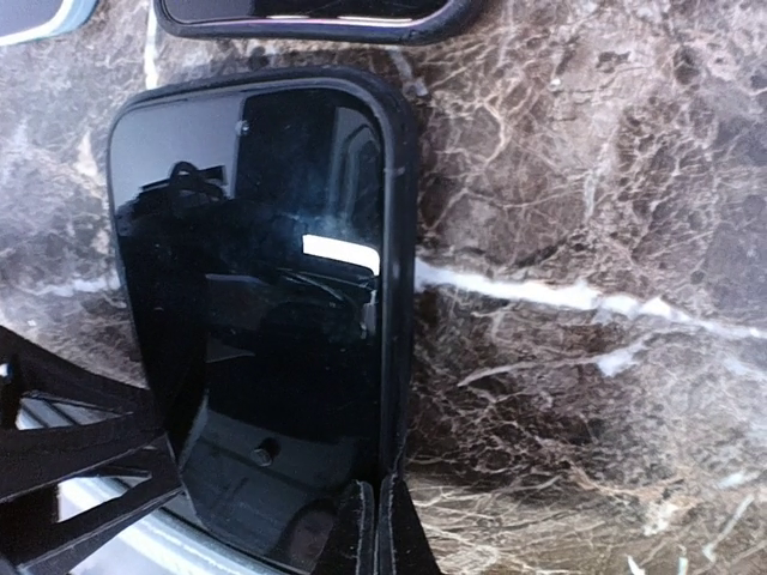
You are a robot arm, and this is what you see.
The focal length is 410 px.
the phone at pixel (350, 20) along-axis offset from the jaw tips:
1.6 cm
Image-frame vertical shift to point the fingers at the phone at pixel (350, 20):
up
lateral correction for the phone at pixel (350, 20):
left 0.4 cm
